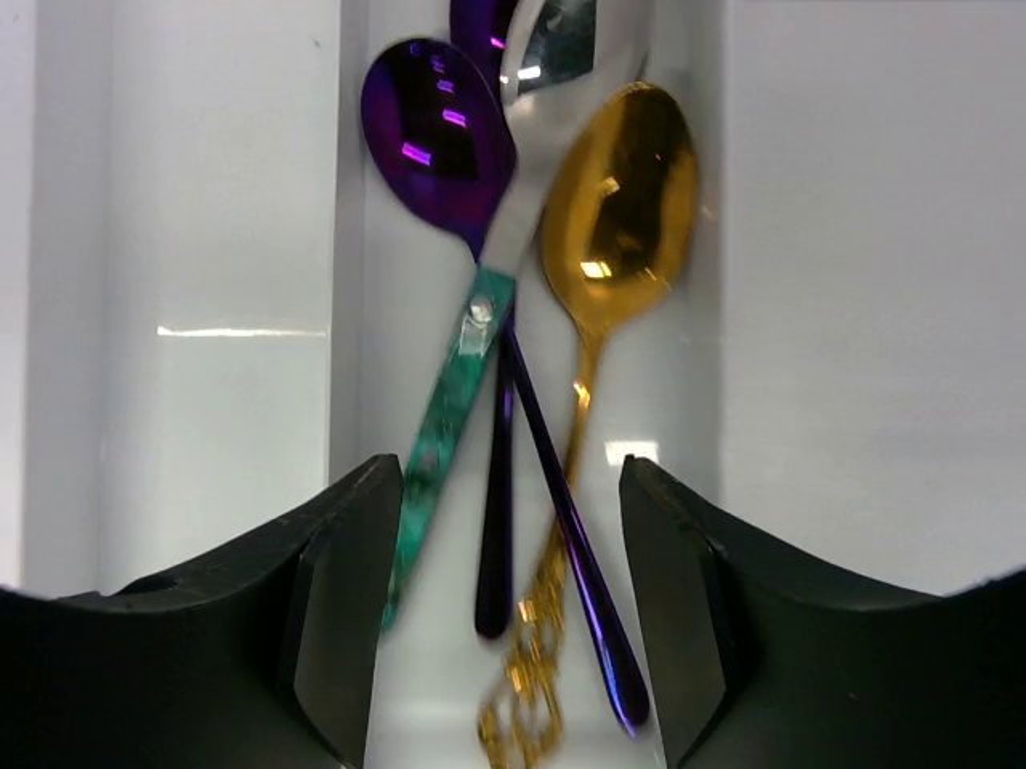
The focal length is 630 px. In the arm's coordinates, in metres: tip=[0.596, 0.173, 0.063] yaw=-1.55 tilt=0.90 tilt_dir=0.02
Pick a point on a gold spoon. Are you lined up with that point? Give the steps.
Gold spoon: pixel (622, 185)
Spot straight below the gripper: (508, 457)
Error right in the image ≈ 0.032 m
Error up in the image ≈ 0.075 m
Image right, in the arm's axes = (cos(yaw), sin(yaw)) = (cos(-1.55), sin(-1.55)) = (0.021, -1.000)
Image up, in the arm's axes = (-sin(yaw), cos(yaw)) = (1.000, 0.021)
Move = error right · image right + error up · image up = 0.032 · (0.021, -1.000) + 0.075 · (1.000, 0.021) = (0.076, -0.030) m
Target = tip + move = (0.596, 0.173) + (0.076, -0.030) = (0.672, 0.143) m
Length of the move = √(0.076² + (-0.030)²) = 0.082 m
Lined up (within 0.02 m)? 0.082 ≥ 0.02, so no
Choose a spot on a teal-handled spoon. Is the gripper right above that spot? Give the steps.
Teal-handled spoon: pixel (454, 401)
Spot straight below the gripper: (508, 457)
Error right in the image ≈ -0.015 m
Error up in the image ≈ 0.017 m
Image right, in the arm's axes = (cos(yaw), sin(yaw)) = (cos(-1.55), sin(-1.55)) = (0.021, -1.000)
Image up, in the arm's axes = (-sin(yaw), cos(yaw)) = (1.000, 0.021)
Move = error right · image right + error up · image up = -0.015 · (0.021, -1.000) + 0.017 · (1.000, 0.021) = (0.017, 0.015) m
Target = tip + move = (0.596, 0.173) + (0.017, 0.015) = (0.613, 0.188) m
Length of the move = √(0.017² + 0.015²) = 0.023 m
Lined up (within 0.02 m)? 0.023 ≥ 0.02, so no
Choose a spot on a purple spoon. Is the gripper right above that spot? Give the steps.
Purple spoon: pixel (436, 138)
Spot straight below the gripper: (508, 457)
Error right in the image ≈ -0.019 m
Error up in the image ≈ 0.090 m
Image right, in the arm's axes = (cos(yaw), sin(yaw)) = (cos(-1.55), sin(-1.55)) = (0.021, -1.000)
Image up, in the arm's axes = (-sin(yaw), cos(yaw)) = (1.000, 0.021)
Move = error right · image right + error up · image up = -0.019 · (0.021, -1.000) + 0.090 · (1.000, 0.021) = (0.090, 0.021) m
Target = tip + move = (0.596, 0.173) + (0.090, 0.021) = (0.686, 0.194) m
Length of the move = √(0.090² + 0.021²) = 0.092 m
Lined up (within 0.02 m)? 0.092 ≥ 0.02, so no
